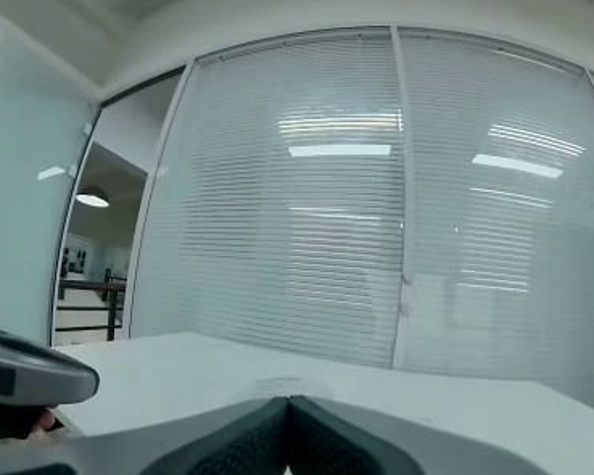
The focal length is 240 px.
1. The spot at pixel [134, 100] and the spot at pixel [461, 392]: which one is nearer to the camera?
the spot at pixel [461, 392]
2. Any idea how far the spot at pixel [184, 145] is from the table at [491, 430] in centimetres?
139.8 cm
3. The table at [491, 430] is how far from the camera in centimetres?
25.5 cm
